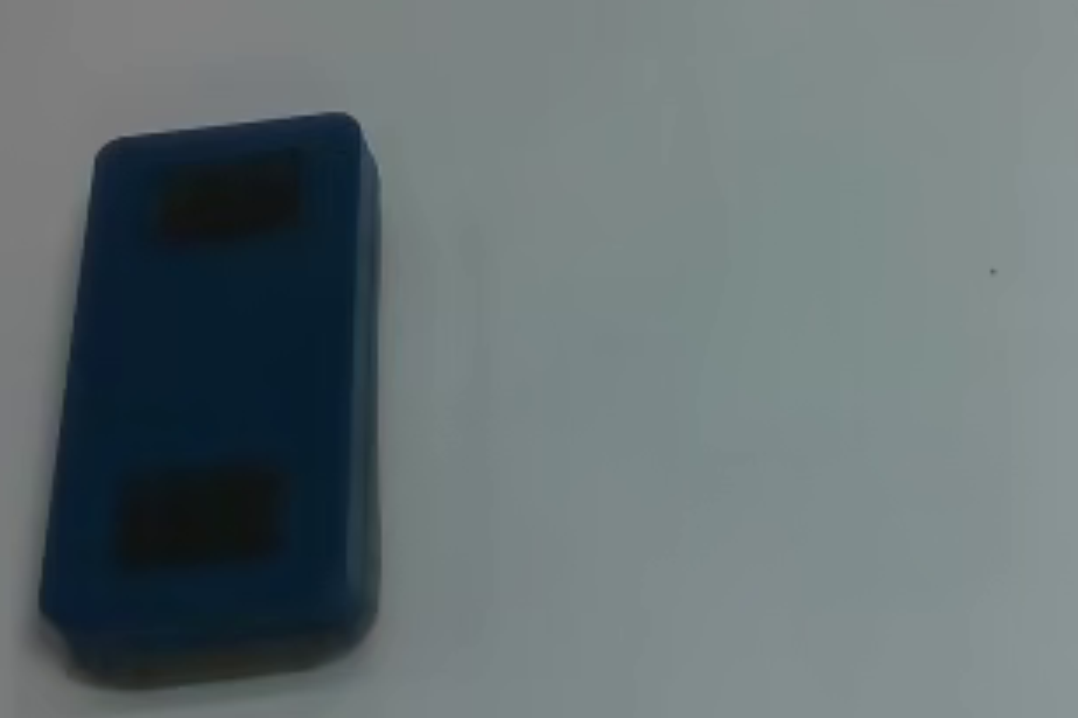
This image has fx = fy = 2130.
the eraser breadth (cm) = 5.7
the eraser camera distance (cm) = 39.8
